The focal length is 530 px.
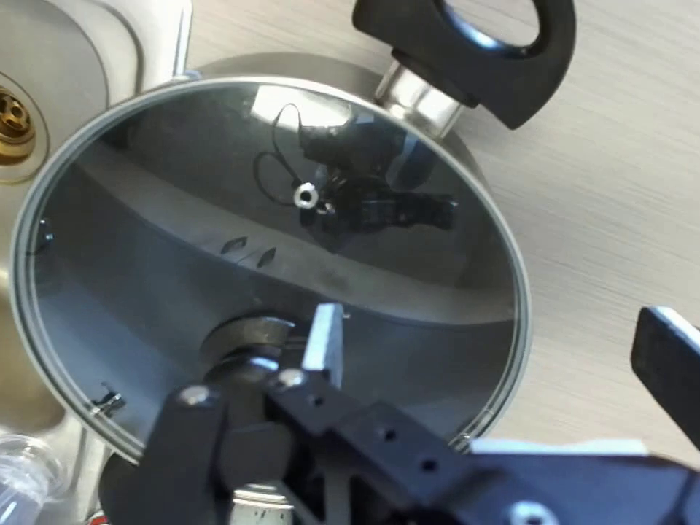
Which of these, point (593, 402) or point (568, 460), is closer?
point (568, 460)

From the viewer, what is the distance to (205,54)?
316 mm

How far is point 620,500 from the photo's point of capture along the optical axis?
3.25 inches

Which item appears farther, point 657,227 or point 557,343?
point 557,343

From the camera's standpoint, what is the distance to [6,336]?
563 mm

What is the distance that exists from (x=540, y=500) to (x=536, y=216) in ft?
0.973

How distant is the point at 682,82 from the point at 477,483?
0.310 metres

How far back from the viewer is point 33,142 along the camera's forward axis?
21.74 inches

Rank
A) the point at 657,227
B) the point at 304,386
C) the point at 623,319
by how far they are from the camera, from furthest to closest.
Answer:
the point at 623,319, the point at 657,227, the point at 304,386

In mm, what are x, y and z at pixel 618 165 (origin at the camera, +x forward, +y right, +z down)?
(324, 168, -60)

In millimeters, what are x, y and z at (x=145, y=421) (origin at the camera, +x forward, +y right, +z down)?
(297, -110, 86)

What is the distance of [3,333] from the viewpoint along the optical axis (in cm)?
56.5

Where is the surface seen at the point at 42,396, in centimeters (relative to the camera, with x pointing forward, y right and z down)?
(50.8, -27.9, 12.2)

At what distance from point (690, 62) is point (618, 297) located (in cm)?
16.0

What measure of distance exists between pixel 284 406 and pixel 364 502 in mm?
24

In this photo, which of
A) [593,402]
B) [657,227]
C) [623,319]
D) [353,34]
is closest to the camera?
[353,34]

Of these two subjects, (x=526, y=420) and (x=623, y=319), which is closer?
(x=623, y=319)

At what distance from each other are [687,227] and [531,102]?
7.75 inches

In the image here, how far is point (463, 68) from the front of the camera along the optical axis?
0.698 ft

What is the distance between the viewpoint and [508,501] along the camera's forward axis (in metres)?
0.072

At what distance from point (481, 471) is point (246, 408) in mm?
54

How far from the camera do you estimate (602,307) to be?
1.236ft

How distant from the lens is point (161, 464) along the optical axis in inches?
3.63
